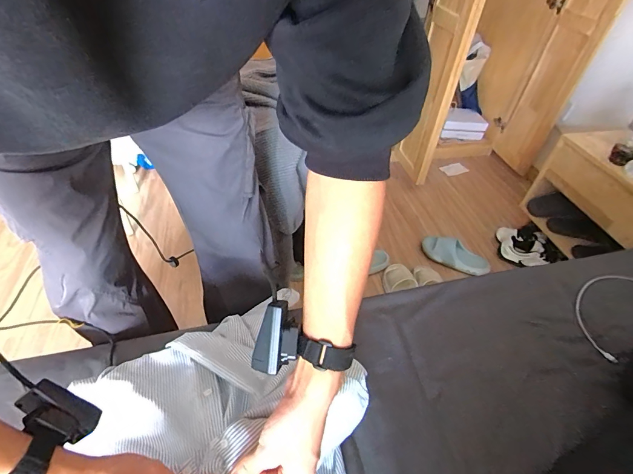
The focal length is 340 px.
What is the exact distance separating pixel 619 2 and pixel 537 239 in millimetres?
981

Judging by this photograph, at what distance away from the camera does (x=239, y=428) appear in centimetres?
38.5

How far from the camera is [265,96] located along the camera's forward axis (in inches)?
36.09

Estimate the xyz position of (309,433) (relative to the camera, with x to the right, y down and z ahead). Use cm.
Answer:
(-0.7, 18.9, 33.0)

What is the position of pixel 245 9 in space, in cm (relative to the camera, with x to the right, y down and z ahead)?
(-4.5, -14.5, 21.8)

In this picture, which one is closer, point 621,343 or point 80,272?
point 80,272

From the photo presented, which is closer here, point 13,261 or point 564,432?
point 564,432

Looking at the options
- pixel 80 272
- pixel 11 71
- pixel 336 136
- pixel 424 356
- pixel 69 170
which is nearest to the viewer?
pixel 11 71

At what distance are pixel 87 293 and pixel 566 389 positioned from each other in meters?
0.845

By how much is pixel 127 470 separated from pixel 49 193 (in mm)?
377

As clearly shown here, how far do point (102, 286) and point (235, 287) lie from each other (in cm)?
24.4

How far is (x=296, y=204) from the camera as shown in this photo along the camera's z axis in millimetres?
920

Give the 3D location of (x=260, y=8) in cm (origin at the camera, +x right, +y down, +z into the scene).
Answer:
(-3.6, -14.6, 21.9)

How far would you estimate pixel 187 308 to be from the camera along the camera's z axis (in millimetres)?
1173

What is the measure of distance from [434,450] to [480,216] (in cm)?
125.5

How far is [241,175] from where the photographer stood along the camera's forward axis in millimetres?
602

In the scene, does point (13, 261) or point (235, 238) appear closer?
point (235, 238)

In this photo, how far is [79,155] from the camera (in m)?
0.507

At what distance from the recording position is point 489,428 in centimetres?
52.7

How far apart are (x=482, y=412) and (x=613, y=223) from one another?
2.788ft

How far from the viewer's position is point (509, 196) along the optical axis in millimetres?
1642

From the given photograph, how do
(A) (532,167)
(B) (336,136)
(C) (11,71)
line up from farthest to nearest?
(A) (532,167) → (B) (336,136) → (C) (11,71)

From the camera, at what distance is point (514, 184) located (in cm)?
173.6
